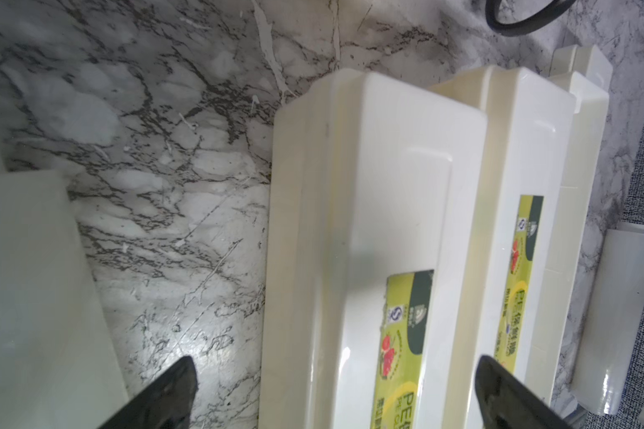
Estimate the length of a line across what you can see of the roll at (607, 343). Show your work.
True span ≈ 35.3 cm
Edges: (591, 411), (636, 224)
Span in the image = sqrt((636 - 591)^2 + (411 - 224)^2) = 192 px
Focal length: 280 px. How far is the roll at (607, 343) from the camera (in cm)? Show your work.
Depth = focal length * true span / span in the image = 280 * 35.3 / 192 = 51.5 cm
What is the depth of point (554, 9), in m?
0.19
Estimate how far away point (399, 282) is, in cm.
11.4
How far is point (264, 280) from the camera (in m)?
0.18
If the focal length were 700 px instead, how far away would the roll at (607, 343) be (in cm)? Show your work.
Depth = focal length * true span / span in the image = 700 * 35.3 / 192 = 128.7 cm
